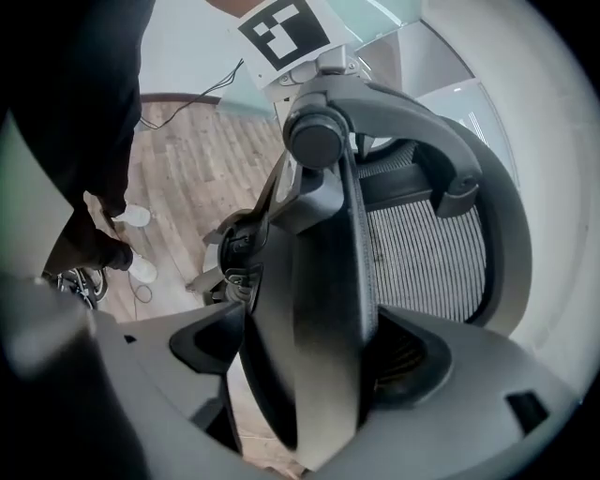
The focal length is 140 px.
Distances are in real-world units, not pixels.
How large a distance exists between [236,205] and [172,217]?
487mm

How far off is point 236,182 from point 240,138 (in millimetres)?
561

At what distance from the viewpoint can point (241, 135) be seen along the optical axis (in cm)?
122.2

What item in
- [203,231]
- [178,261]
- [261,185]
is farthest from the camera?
[261,185]

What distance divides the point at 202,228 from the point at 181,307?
526mm

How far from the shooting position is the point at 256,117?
4.677 ft

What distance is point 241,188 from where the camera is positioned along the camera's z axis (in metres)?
1.133

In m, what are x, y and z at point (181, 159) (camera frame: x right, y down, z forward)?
(-0.904, -0.590, 0.786)

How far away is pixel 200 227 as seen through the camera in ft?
2.751

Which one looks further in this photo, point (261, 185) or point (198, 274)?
point (261, 185)

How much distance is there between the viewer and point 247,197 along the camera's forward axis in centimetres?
115.6

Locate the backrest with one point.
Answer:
[431,258]

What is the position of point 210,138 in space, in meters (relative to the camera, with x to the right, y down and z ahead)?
(-0.815, -0.893, 0.972)

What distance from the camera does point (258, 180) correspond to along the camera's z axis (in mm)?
1282

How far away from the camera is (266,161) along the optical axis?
4.608 ft

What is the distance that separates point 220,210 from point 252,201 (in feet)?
1.010

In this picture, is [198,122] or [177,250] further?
[198,122]

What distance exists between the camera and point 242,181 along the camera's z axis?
1.150 m
